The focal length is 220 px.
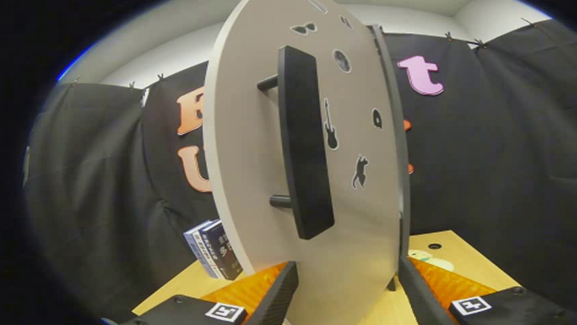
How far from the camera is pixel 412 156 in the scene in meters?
0.869

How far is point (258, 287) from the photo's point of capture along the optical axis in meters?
0.105

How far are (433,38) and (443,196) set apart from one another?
0.950m

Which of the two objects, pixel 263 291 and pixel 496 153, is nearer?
pixel 263 291

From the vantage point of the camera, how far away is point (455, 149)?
79.0 centimetres

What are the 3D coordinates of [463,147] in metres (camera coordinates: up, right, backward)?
(0.108, 0.771, -0.775)

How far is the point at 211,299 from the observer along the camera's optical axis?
0.287 feet

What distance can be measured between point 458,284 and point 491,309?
1.41 inches

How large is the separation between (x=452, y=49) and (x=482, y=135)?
54.8 cm

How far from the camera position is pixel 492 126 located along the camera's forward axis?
2.310 ft

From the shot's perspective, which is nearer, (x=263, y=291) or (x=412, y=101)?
(x=263, y=291)

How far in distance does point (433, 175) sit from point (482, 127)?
37.9 cm

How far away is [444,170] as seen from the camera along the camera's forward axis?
2.659 feet

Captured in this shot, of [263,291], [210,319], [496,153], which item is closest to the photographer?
[210,319]

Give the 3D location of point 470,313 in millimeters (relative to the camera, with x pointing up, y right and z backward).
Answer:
(-63, 63, -41)

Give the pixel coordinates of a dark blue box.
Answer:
(214, 250)

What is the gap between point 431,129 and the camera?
832 millimetres

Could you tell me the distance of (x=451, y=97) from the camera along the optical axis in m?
0.789
